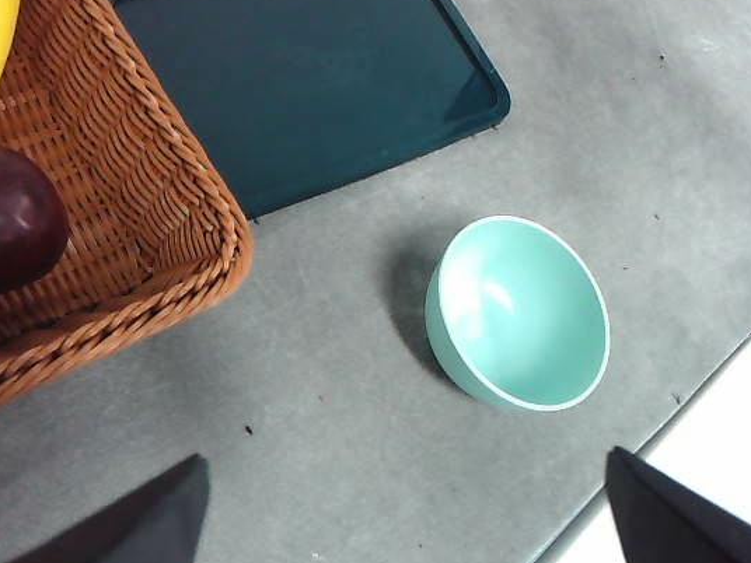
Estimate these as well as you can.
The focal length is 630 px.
In which direction and by how much should the end effector translate sideways to align with the wicker basket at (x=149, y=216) (inches)?
=> 5.1 in to the left
in the cam frame, jaws up or down toward the plum
=> Up
Based on this wrist cam shot, is the flat dark tray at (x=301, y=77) left of where the TCP is now? True or false?
=> True
What lateral correction lines the TCP up with the plum (inches)?
=> 6.2 in to the left
need the TCP aimed at the flat dark tray, camera frame up or down?
=> Up
